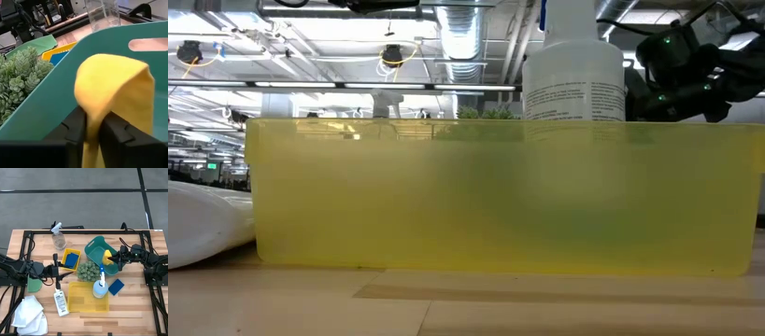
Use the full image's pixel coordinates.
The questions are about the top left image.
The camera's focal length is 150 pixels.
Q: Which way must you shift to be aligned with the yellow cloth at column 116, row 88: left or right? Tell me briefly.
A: Right, judging by the image.
